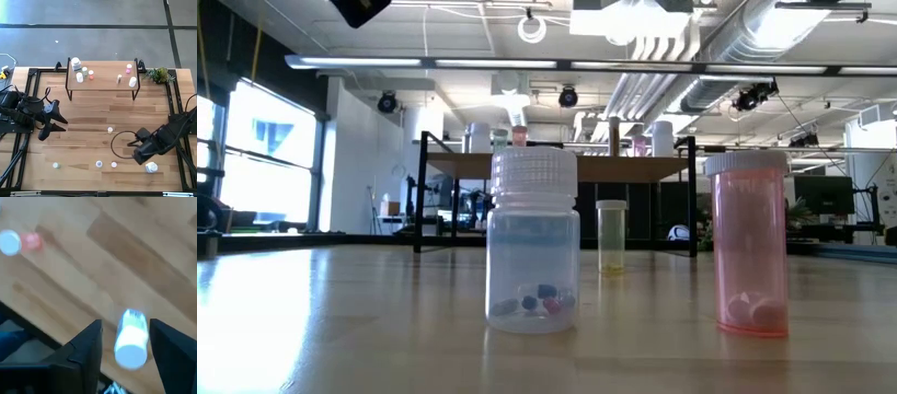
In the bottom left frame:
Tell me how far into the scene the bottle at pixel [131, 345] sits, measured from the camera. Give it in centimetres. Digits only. 20
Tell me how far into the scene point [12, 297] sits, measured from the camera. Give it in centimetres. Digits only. 31
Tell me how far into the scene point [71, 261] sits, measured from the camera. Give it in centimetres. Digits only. 27
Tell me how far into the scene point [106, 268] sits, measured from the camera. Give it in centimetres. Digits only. 27
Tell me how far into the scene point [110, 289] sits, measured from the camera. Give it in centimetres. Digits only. 28
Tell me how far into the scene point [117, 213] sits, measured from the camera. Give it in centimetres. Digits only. 24
